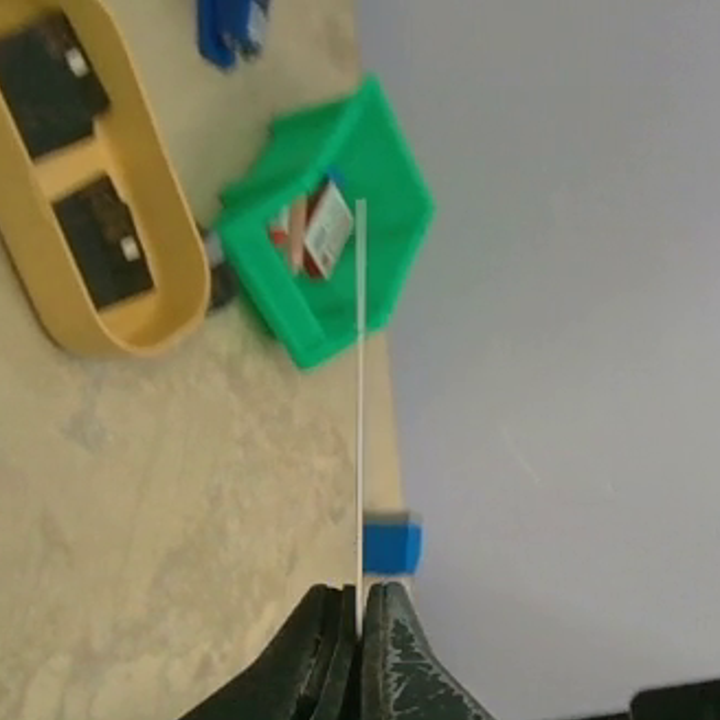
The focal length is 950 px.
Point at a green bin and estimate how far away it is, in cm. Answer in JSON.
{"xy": [336, 139], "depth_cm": 61.8}
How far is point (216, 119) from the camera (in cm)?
63.1
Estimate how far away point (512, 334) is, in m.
0.790
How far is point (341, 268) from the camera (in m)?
0.714
